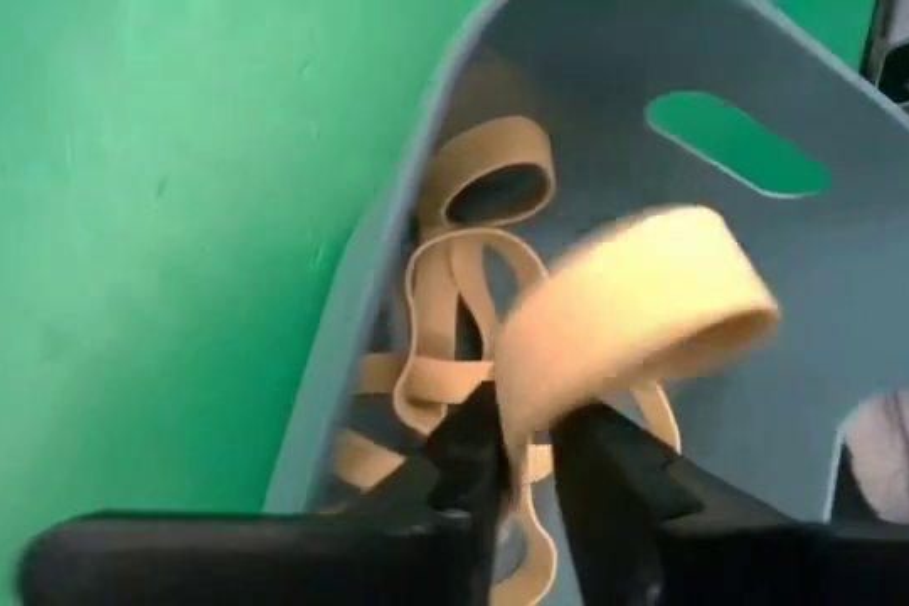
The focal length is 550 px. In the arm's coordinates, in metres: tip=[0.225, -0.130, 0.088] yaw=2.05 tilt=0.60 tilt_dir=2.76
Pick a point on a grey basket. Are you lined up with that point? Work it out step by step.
Grey basket: at (871, 251)
Where the gripper would land if it went straight down: (400, 378)
Gap right in the image: about 0.126 m
Gap up in the image: about 0.037 m
Image right, in the arm's axes = (cos(yaw), sin(yaw)) = (cos(2.05), sin(2.05)) = (-0.461, 0.887)
Image up, in the arm's axes = (-sin(yaw), cos(yaw)) = (-0.887, -0.461)
Move = gap right * image right + gap up * image up = 0.126 * (-0.461, 0.887) + 0.037 * (-0.887, -0.461) = (-0.091, 0.095) m
Goal = tip + move = (0.225, -0.130) + (-0.091, 0.095) = (0.134, -0.035) m
Distance to move = sqrt((-0.091)^2 + 0.095^2) = 0.132 m
Lined up (within 0.02 m)? 0.132 >= 0.02, so no
